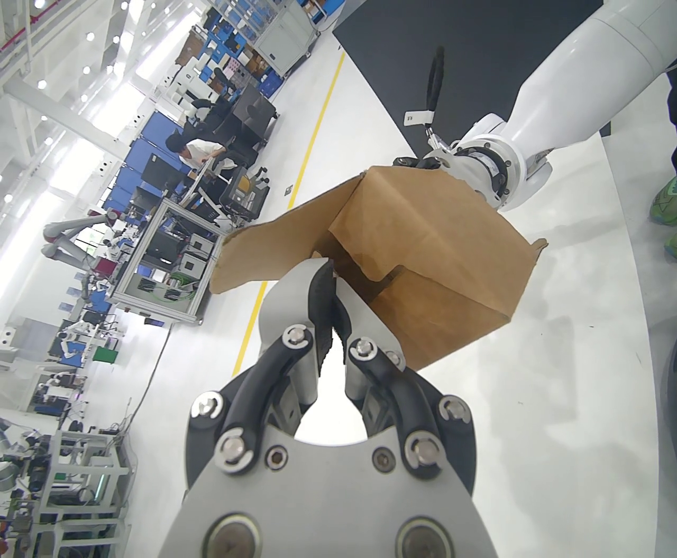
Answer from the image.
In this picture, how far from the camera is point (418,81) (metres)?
approximately 0.90 m
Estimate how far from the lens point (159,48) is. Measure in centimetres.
approximately 598 cm
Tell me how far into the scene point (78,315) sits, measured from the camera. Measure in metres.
approximately 6.19 m
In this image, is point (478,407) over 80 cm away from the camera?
nope
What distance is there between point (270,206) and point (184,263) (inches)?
approximately 46 in
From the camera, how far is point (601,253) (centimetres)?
approximately 31 cm
